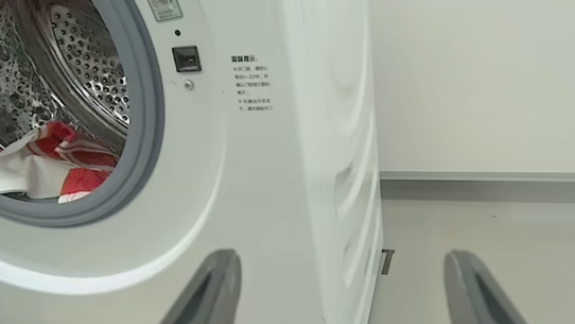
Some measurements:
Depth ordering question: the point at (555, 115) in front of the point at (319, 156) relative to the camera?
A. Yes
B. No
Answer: B
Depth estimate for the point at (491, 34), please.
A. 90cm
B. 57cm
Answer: A
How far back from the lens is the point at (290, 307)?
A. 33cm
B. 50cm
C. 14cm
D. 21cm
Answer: B
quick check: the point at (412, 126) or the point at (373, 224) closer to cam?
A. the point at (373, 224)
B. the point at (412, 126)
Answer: A
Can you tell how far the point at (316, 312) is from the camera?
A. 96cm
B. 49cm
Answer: B
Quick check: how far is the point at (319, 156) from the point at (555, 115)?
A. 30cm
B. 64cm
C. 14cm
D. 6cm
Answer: B
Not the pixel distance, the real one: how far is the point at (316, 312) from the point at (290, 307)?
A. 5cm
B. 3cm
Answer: B
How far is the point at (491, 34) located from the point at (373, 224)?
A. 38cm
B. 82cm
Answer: A
